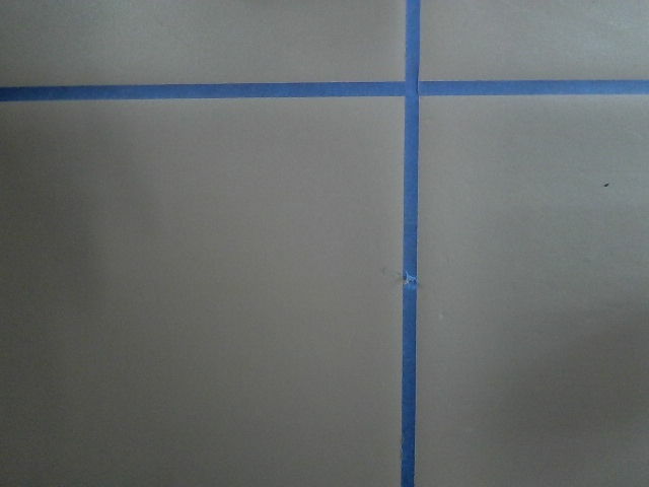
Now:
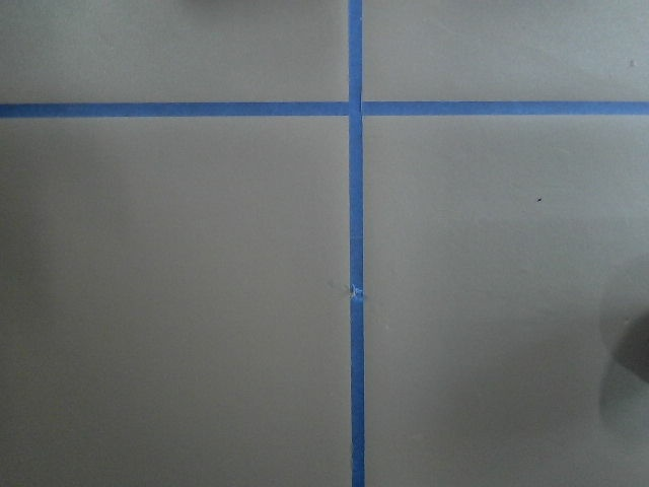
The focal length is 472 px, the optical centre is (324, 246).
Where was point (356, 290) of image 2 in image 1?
[409, 277]
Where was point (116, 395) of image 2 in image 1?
[166, 378]
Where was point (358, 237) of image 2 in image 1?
[412, 223]
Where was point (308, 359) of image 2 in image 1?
[359, 347]
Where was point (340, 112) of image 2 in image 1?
[395, 92]
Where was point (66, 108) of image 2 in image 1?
[119, 89]
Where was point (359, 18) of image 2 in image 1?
out of view
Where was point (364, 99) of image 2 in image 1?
[421, 79]
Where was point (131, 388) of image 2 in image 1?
[181, 371]
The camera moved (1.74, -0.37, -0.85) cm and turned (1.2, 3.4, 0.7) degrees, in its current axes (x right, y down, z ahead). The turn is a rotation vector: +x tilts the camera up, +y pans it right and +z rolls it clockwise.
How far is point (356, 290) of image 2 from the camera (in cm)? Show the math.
Match in image 1: (409, 277)
Lens distortion: small
With the camera's turn undone = (409, 277) rotated by (-1.2, -3.4, -0.7) degrees = (381, 286)
Parallax in x = 381 - 356 = 25 px
Pixels from centre = 381 - 324 = 57 px
Depth = (focal length * move right - pixels from centre * move ahead) / parallax = (472 * 1.74 - 57 * (-0.85)) / 25 = (821.28 - (-48.45)) / 25 = 869.73 / 25 = 34.8 cm
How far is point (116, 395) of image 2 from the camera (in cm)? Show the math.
Match in image 1: (166, 378)
Lens distortion: small
With the camera's turn undone = (166, 378) rotated by (-1.2, -3.4, -0.7) degrees = (135, 394)
Parallax in x = 135 - 116 = 19 px
Pixels from centre = 135 - 324 = -189 px
Depth = (focal length * move right - pixels from centre * move ahead) / parallax = (472 * 1.74 - (-189) * (-0.85)) / 19 = (821.28 - 160.65) / 19 = 660.63 / 19 = 34.8 cm
